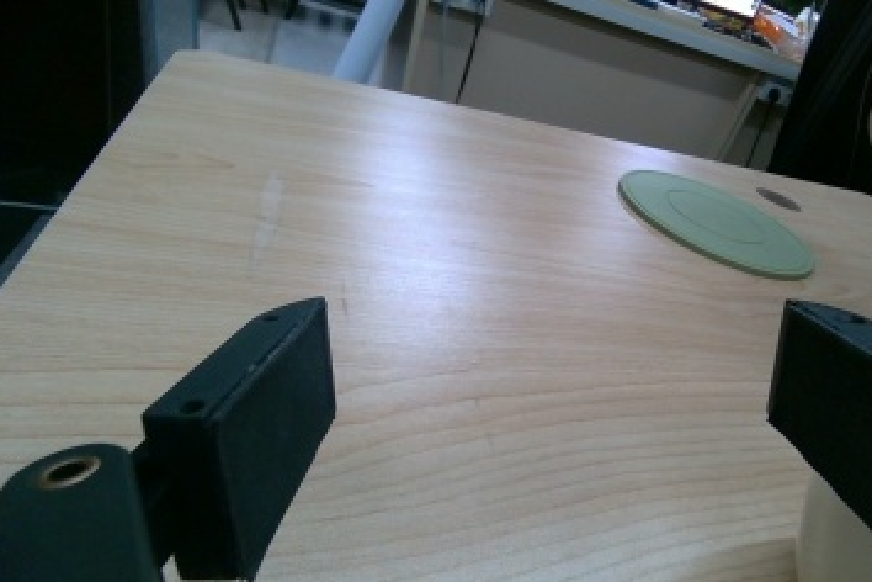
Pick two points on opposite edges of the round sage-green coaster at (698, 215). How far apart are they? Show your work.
Real size ≈ 15.4 cm
Opposite edges: (624, 178), (812, 272)
Size in the image = √((812 − 624)² + (272 − 178)²) = 210 px
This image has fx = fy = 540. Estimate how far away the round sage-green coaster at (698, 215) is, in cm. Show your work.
Distance from the camera = focal length × real size / size in the image = 540 × 15.4 / 210 = 39.6 cm
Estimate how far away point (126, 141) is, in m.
0.258
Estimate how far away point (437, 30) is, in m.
1.434
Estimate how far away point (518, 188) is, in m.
0.358
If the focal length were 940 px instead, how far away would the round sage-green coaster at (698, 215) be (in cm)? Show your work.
Distance from the camera = focal length × real size / size in the image = 940 × 15.4 / 210 = 68.9 cm
